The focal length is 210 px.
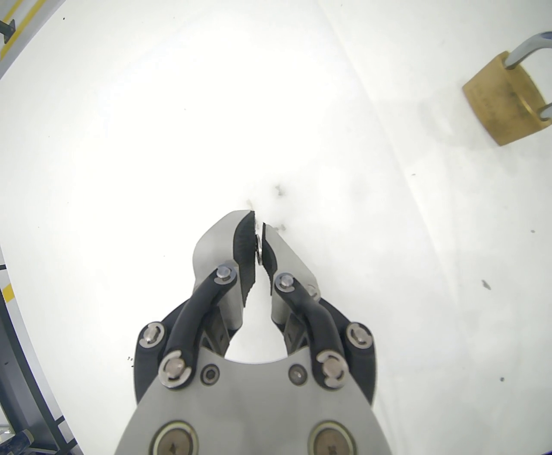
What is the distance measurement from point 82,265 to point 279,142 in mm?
229

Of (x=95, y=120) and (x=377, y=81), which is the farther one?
(x=95, y=120)

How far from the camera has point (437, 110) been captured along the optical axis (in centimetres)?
12.7

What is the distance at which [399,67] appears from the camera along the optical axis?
12.9 cm

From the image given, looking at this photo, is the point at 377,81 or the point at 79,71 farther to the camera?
the point at 79,71

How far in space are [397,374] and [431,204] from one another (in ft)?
0.404

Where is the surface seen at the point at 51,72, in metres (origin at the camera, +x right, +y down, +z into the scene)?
(-0.229, -0.172, 0.198)

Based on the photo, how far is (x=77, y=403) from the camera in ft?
0.742

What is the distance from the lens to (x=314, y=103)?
0.471ft

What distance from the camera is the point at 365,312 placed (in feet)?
0.474

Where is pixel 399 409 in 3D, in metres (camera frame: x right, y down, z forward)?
(0.104, 0.135, 0.144)

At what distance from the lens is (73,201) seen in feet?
0.663

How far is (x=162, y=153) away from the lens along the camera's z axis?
0.574 ft

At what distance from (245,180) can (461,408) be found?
0.776 ft

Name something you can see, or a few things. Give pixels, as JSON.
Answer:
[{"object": "thin silver key", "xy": [258, 251]}, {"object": "brass padlock", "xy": [503, 103]}]

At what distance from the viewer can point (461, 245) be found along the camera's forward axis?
12.9 cm

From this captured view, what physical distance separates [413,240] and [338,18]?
163 mm
